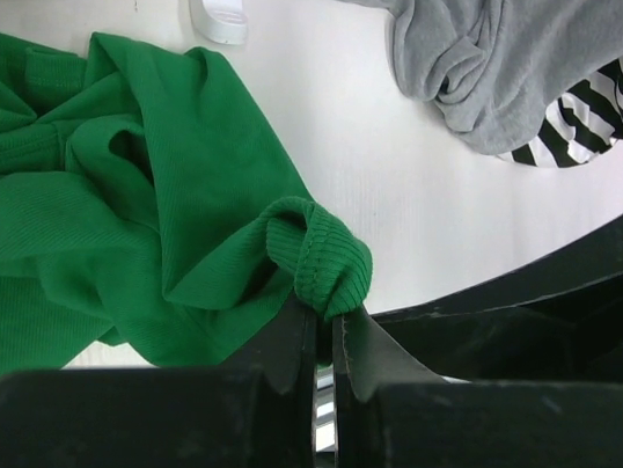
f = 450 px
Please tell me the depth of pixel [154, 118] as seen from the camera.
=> 22.3 centimeters.
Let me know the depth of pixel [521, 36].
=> 39.1 centimeters.
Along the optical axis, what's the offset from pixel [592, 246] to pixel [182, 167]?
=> 7.5 centimeters.
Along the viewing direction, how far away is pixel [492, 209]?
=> 48.1 centimeters.
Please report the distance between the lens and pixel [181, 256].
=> 21.3 centimeters.
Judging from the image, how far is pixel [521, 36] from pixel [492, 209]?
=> 17.4 centimeters.
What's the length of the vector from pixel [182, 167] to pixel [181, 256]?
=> 4.5 centimeters.
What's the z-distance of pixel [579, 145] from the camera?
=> 50.6 centimeters.
